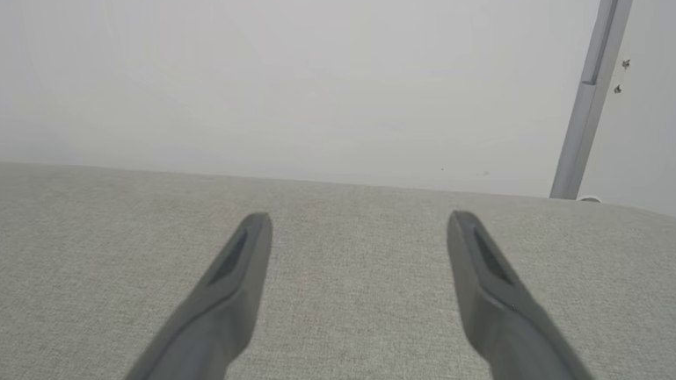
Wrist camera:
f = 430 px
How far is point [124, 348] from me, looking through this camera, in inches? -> Approximately 10.7 in
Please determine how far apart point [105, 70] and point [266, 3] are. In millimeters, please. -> Approximately 264 mm
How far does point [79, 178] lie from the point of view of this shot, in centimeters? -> Approximately 48.3 cm
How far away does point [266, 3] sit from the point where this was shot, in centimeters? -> Approximately 56.7 cm
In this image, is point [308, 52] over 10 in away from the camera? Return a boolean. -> True
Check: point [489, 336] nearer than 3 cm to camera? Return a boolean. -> False
